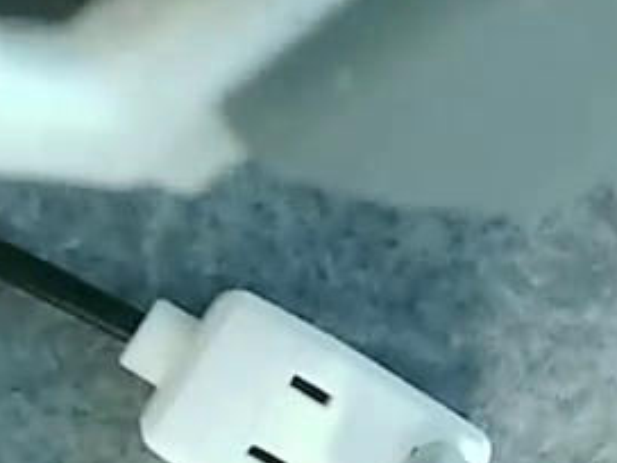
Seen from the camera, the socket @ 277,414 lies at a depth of 15.4 centimetres.
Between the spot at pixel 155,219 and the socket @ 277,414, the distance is 3.7 centimetres.
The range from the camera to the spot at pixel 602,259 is 17.6 centimetres.
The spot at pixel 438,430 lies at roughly 15.6 centimetres from the camera.
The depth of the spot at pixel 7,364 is 16.4 centimetres.
